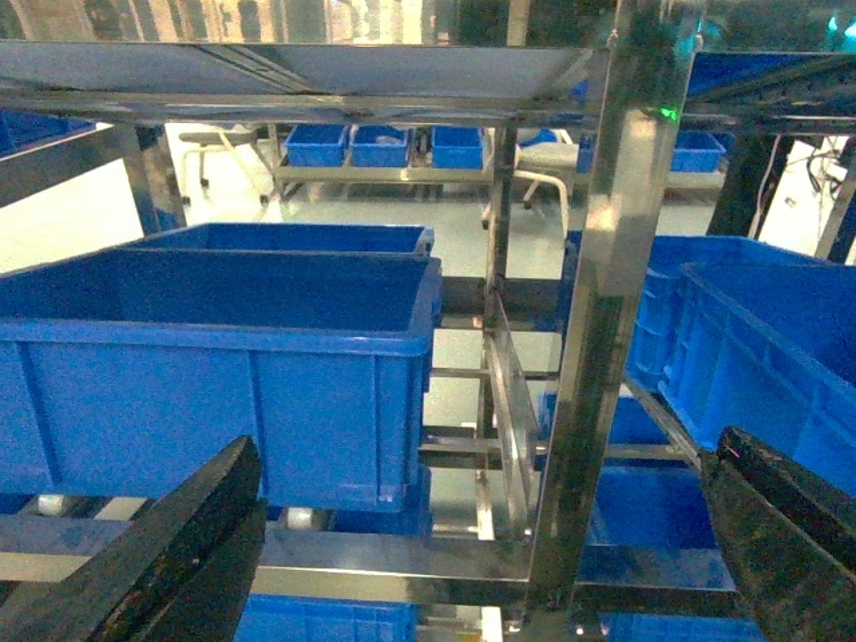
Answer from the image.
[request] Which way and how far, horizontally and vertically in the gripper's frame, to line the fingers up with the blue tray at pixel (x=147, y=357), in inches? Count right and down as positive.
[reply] [-9.6, 6.8]
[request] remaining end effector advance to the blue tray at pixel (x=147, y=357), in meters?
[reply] 0.294
